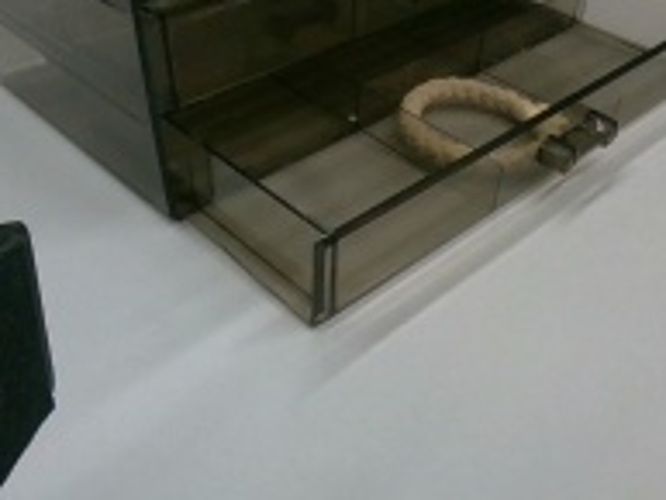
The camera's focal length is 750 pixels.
Checking: how far is the spot at (232, 222) from my camera right now?
(A) 32.3 cm (B) 23.0 cm
Answer:
B
I need to know which is nearer the camera, the spot at (346, 43) or the spot at (12, 270).
(A) the spot at (346, 43) (B) the spot at (12, 270)
Answer:
B
Between the spot at (50, 43) and the spot at (84, 98), how far is it?
(A) 2.2 cm (B) 5.9 cm (C) 3.6 cm (D) 9.5 cm
Answer:
A
I need to know which of the spot at (336, 418) and the spot at (619, 198) is farther from the camera.
(A) the spot at (336, 418) (B) the spot at (619, 198)
Answer:
B
